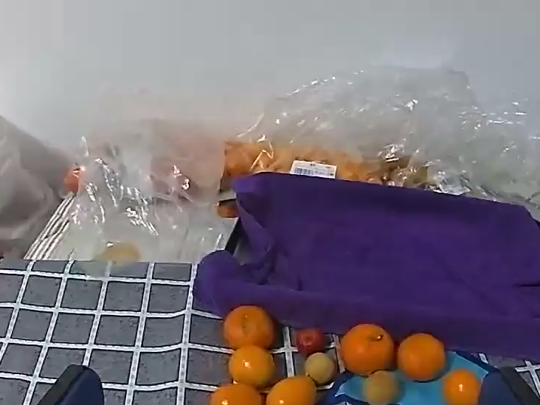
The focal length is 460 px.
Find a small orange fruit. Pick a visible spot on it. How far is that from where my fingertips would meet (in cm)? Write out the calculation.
Where the fingertips would meet: pixel (291, 357), depth ≈ 13.1 cm
Small orange fruit: pixel (367, 348), depth ≈ 33.4 cm
Ahead = object depth − fingertip depth = 33.4 − 13.1 = 20.3 cm
Right of the fingertips ≈ 5.7 cm
Down from the fingertips ≈ 4.8 cm
Total distance = √(ahead² + right² + down²) = √(20.3² + 5.7² + 4.8²) = 21.6 cm
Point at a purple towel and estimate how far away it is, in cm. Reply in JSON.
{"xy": [338, 255], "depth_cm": 46.3}
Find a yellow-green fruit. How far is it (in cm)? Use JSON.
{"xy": [379, 389], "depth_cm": 31.6}
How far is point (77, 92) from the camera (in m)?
0.610
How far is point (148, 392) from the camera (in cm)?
32.1
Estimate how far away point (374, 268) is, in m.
0.449
